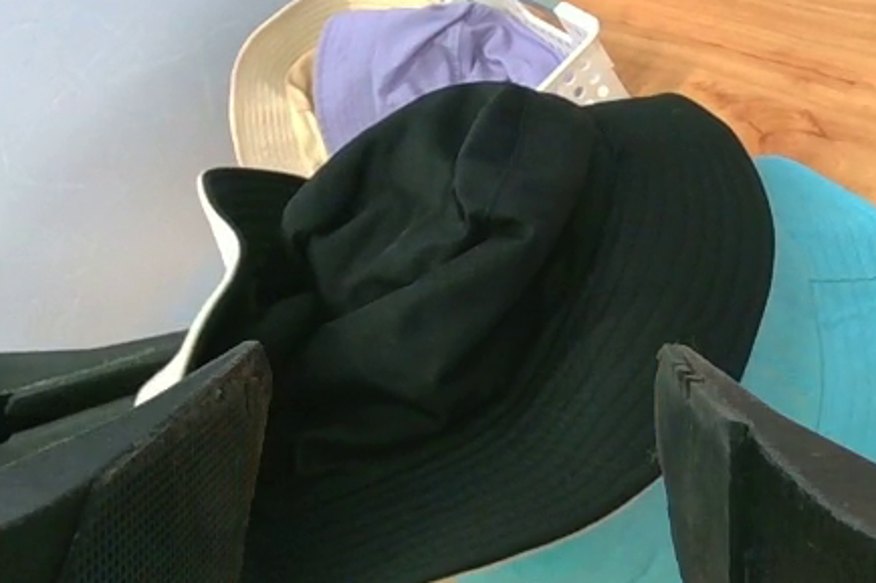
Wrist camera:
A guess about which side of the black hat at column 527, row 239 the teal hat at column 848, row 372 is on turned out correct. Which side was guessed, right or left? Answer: Right
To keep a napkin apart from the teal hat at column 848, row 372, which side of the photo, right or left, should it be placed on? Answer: Left
